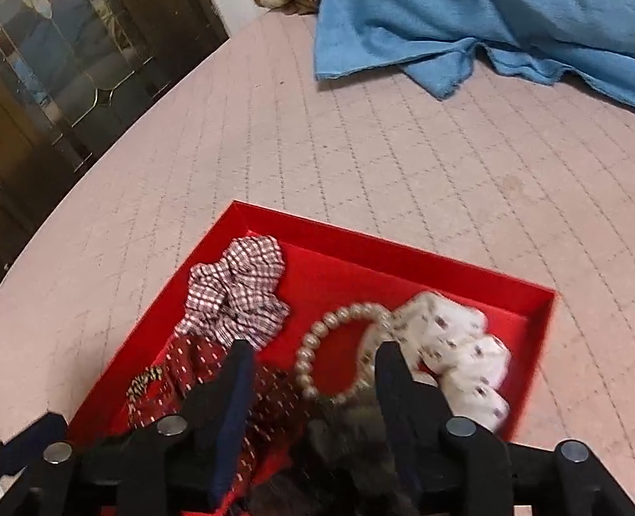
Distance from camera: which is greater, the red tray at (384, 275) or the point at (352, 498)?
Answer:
red tray
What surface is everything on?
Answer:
A pale pinkish quilted fabric surface.
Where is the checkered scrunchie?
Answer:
It is in the red box, next to the red patterned scrunchie.
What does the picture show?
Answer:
A black gripper reaches over a red box holding several fabric scrunchies and a beaded band, with a blue cloth lying further back.
